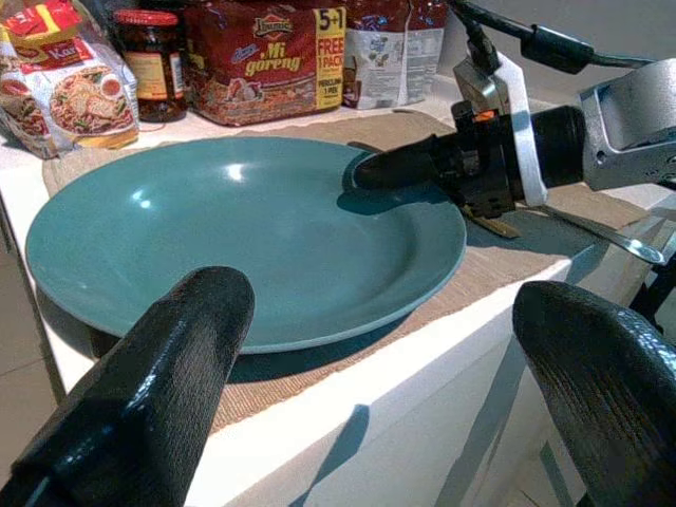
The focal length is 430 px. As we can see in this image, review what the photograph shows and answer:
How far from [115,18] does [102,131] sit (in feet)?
0.44

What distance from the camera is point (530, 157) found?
0.24 meters

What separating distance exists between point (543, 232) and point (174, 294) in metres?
0.29

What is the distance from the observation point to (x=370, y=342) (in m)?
0.20

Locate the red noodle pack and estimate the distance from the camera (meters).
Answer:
(262,59), 0.460 meters

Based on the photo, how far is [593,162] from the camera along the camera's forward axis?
0.793ft

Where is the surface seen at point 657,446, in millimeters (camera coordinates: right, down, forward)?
(44, 27, 59)

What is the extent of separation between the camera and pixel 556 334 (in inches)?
3.37

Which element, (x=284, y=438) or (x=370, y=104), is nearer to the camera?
(x=284, y=438)

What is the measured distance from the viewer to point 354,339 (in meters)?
0.21

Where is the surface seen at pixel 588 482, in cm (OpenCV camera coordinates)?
(4.2, 3.9, 7.2)

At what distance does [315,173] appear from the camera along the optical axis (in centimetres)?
32.5

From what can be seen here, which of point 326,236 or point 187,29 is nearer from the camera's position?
point 326,236

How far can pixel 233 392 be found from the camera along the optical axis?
175 millimetres

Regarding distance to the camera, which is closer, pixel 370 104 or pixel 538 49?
pixel 538 49

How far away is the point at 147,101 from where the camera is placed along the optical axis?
459 mm

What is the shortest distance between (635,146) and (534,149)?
0.164 feet

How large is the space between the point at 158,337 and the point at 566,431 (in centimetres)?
7.5
